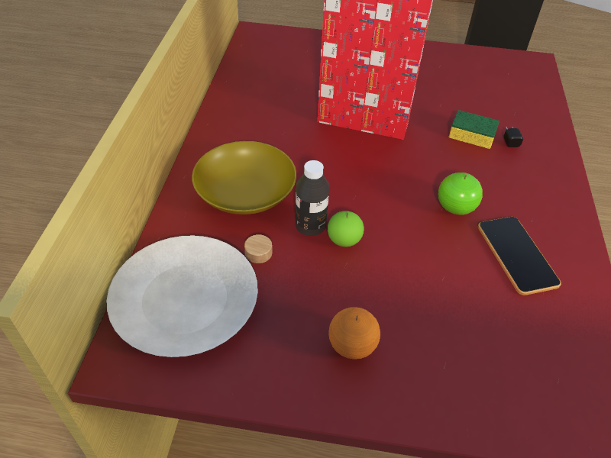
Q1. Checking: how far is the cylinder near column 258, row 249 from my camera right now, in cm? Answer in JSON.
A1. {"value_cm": 93.3}

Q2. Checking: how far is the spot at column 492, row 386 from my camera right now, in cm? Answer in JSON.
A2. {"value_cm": 80.6}

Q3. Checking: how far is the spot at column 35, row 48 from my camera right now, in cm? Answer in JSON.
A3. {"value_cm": 252.1}

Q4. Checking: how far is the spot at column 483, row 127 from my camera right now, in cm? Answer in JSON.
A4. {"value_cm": 114.8}

